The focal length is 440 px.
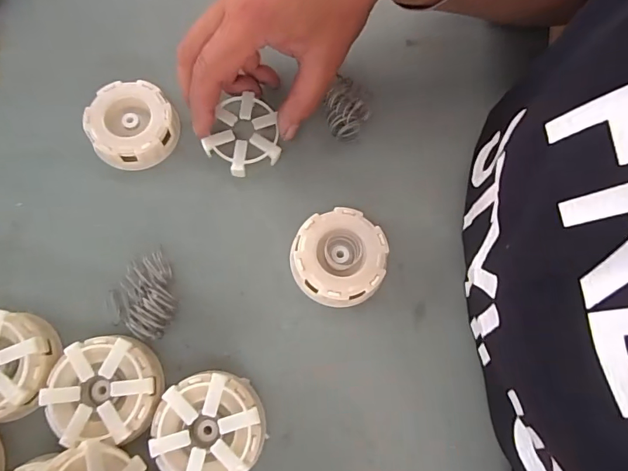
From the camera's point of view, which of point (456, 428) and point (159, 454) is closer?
point (159, 454)

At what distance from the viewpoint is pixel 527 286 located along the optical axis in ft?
0.659

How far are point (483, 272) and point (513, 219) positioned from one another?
34 millimetres

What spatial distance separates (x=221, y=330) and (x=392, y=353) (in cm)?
11.2

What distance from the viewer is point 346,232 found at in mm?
288

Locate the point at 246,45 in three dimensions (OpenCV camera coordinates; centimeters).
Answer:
(-4.1, -11.3, 25.8)

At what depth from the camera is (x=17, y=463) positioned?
0.785 ft

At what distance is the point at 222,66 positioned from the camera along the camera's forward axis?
0.266 metres

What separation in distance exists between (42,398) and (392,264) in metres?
0.227

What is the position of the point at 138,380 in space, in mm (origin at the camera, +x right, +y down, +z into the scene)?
(-100, 83, 244)

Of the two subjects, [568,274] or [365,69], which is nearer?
[568,274]

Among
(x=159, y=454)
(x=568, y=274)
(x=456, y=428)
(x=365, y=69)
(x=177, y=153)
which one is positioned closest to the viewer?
(x=568, y=274)

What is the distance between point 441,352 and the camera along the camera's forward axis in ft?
0.936

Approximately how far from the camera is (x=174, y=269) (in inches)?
11.37

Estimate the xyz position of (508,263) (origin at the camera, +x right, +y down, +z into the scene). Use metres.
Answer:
(0.091, 0.013, 0.211)

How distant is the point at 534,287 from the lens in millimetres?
199

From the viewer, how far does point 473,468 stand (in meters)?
0.263

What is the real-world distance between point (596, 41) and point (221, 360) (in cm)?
26.4

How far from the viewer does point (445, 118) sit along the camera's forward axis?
342 mm

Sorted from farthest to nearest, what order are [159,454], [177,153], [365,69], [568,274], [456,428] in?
[365,69]
[177,153]
[456,428]
[159,454]
[568,274]

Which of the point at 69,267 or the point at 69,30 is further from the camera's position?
the point at 69,30

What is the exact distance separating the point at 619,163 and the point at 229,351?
0.224 metres

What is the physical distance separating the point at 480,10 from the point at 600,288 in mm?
242
